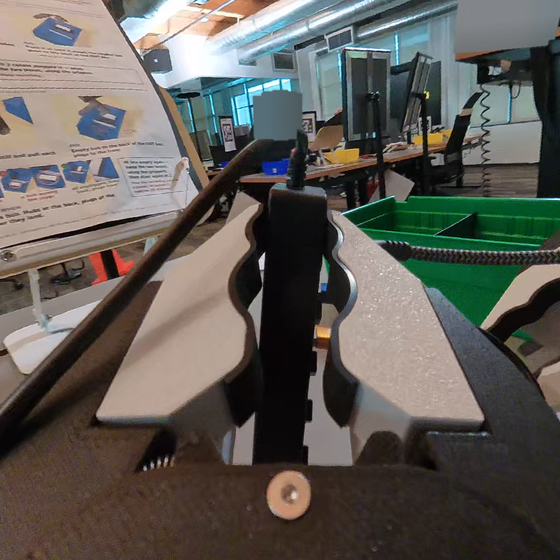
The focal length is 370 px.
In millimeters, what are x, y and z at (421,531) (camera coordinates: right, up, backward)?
(18, -32, -49)

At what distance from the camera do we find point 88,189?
42.5cm

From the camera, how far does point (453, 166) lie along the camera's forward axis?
3667 mm

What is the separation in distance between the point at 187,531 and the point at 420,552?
0.03 m

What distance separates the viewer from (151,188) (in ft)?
1.55

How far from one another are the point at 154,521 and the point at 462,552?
39 mm

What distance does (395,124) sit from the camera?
1.52m

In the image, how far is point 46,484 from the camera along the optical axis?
0.06m

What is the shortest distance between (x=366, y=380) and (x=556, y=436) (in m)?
0.03

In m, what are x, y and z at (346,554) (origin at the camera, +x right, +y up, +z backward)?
(0.008, -0.033, -0.048)

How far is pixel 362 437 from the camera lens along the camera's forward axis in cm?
7.8

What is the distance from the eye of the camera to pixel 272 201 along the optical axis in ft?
0.41

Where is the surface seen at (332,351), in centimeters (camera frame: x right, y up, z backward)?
(1.1, -1.4, -7.8)

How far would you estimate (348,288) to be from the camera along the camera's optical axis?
0.10 meters

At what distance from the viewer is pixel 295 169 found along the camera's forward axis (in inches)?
5.08
